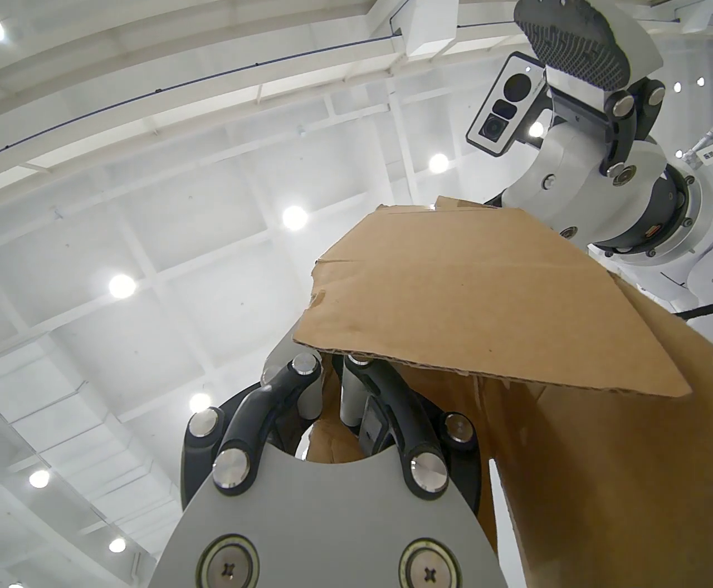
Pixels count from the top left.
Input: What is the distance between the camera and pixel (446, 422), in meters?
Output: 0.071
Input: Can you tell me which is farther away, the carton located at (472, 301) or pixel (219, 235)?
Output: pixel (219, 235)
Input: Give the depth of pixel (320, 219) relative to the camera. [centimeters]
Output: 321.5
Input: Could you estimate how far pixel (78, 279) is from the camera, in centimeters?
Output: 309.9
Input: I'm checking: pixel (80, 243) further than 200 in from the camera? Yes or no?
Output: no
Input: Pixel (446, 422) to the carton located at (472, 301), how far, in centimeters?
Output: 3.6
